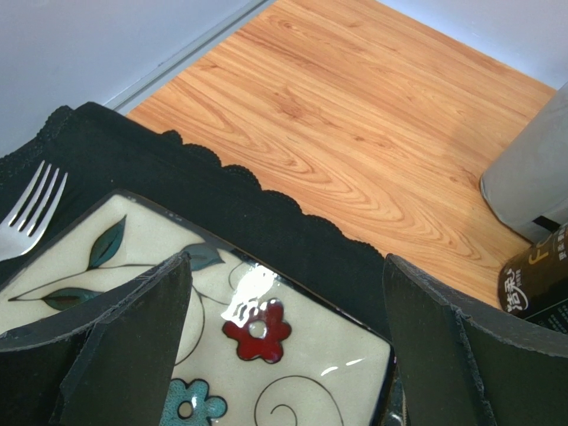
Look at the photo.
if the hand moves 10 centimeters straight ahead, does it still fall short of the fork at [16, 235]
no

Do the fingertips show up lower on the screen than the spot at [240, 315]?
no

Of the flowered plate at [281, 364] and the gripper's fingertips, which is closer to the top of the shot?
the gripper's fingertips

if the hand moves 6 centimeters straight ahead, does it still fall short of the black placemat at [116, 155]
yes

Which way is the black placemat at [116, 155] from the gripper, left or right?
left

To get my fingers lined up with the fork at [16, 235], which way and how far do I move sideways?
left by 171 millimeters

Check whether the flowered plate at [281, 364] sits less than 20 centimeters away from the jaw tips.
yes

